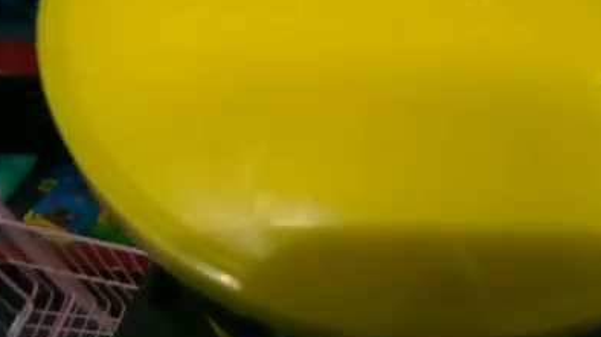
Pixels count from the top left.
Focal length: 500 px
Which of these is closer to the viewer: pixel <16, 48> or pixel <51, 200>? Pixel <16, 48> is nearer the lens.
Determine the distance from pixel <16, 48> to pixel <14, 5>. Approximately 9.8 cm.
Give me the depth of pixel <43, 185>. The camera is 104.5 cm from pixel <43, 185>.
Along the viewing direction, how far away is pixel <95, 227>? The camera is 93.3 cm from pixel <95, 227>.
